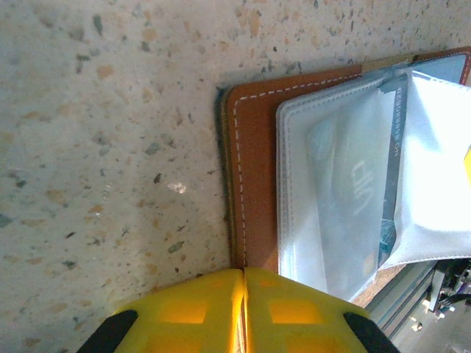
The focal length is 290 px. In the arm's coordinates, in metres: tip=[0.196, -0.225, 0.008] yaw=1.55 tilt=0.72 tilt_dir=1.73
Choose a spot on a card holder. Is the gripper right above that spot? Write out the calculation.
Card holder: at (253, 154)
Going straight down, the gripper lands at: (236, 279)
Offset right in the picture ≈ 0.002 m
Offset up in the picture ≈ 0.043 m
Picture right, in the arm's axes = (cos(yaw), sin(yaw)) = (cos(1.55), sin(1.55)) = (0.021, 1.000)
Picture up, in the arm's axes = (-sin(yaw), cos(yaw)) = (-1.000, 0.021)
Move = offset right * picture right + offset up * picture up = 0.002 * (0.021, 1.000) + 0.043 * (-1.000, 0.021) = (-0.043, 0.003) m
New position = tip + move = (0.196, -0.225) + (-0.043, 0.003) = (0.153, -0.222) m
Length of the move = sqrt((-0.043)^2 + 0.003^2) = 0.043 m
Lined up (within 0.02 m)? 0.043 >= 0.02, so no
